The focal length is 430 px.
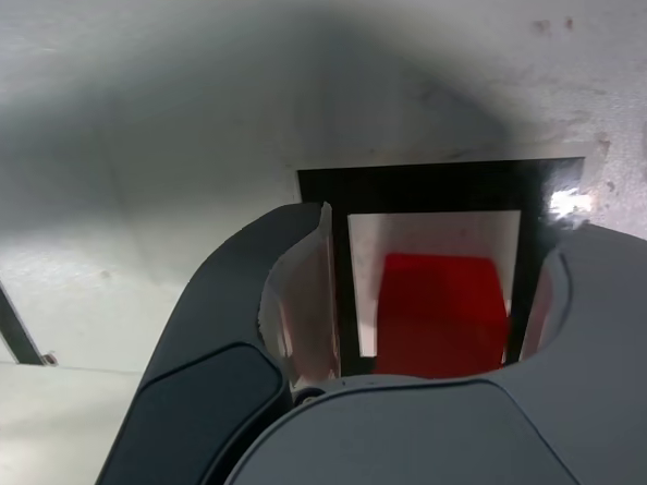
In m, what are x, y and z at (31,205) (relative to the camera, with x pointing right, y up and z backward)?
(-0.133, 0.017, -0.193)

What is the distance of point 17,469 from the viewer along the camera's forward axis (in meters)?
0.309

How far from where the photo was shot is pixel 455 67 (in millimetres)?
133

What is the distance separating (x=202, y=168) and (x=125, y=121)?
1.33 inches

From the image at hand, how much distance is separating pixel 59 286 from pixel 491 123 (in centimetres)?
21.1

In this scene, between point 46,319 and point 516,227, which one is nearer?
point 516,227

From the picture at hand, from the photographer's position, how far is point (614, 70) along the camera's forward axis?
12.4cm

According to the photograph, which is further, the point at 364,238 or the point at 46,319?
the point at 46,319

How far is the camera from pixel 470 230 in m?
0.156

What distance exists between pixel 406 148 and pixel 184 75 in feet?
0.271

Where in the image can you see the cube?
(437, 313)

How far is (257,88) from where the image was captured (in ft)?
0.487

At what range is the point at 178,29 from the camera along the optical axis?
0.145 metres

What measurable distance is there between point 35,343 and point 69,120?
14.0 centimetres

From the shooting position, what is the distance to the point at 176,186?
173 millimetres

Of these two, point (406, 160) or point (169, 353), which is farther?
point (406, 160)

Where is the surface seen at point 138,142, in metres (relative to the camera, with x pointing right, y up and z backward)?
(-0.072, 0.039, -0.167)

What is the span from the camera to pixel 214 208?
17.4cm
